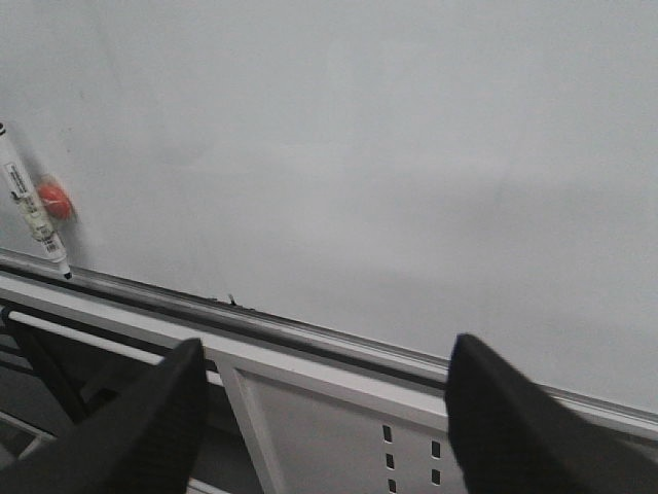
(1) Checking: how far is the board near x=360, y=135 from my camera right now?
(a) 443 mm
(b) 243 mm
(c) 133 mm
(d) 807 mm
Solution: b
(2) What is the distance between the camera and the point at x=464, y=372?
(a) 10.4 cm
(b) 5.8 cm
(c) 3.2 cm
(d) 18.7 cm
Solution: a
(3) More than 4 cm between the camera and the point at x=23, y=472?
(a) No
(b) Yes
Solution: b
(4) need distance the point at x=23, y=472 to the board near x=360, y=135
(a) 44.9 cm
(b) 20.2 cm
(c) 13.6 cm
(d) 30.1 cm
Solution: b
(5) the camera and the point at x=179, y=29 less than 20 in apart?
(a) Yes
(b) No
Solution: a
